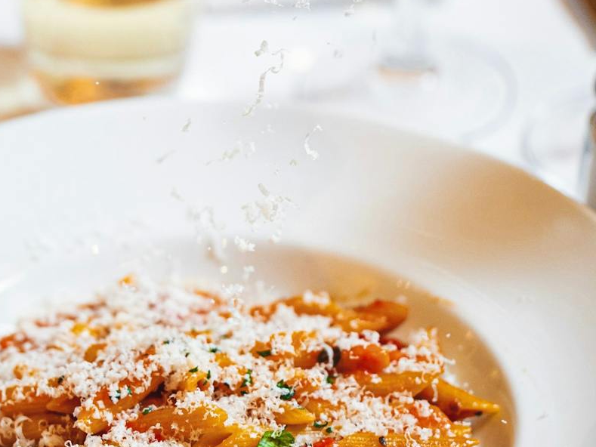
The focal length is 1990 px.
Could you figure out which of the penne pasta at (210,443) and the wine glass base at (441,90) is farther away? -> wine glass base
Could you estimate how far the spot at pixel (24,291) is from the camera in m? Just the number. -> 0.645
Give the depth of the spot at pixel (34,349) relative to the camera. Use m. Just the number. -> 0.620
